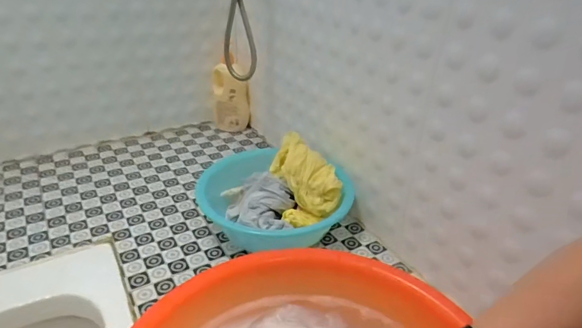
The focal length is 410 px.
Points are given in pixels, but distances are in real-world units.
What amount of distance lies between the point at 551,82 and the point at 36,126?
3.576ft

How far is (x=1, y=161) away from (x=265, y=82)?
69.0 centimetres

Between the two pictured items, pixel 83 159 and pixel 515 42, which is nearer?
pixel 515 42

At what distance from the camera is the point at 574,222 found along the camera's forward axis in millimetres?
497

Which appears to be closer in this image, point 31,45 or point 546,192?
point 546,192

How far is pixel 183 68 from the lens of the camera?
45.42 inches

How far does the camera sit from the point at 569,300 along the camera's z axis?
321mm

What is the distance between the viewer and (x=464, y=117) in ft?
1.974

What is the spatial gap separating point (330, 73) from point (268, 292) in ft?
1.502

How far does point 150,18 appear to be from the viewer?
1022 millimetres

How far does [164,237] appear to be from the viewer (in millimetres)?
869

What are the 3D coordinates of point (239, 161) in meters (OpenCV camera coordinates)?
(-0.115, -0.003, 0.928)

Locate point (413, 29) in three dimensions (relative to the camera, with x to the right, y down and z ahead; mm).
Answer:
(193, -210, 645)

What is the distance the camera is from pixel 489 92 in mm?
558

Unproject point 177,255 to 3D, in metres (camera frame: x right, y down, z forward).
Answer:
(-0.227, 0.185, 0.825)

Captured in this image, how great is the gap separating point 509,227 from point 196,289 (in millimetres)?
464

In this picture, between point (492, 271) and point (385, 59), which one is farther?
point (385, 59)

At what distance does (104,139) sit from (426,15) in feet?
2.958

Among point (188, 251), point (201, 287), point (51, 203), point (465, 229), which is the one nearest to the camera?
point (201, 287)

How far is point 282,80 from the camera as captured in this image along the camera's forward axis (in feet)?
3.392

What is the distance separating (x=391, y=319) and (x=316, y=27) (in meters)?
0.561

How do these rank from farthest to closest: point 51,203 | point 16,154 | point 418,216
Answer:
1. point 16,154
2. point 51,203
3. point 418,216

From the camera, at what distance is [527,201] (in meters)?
0.556
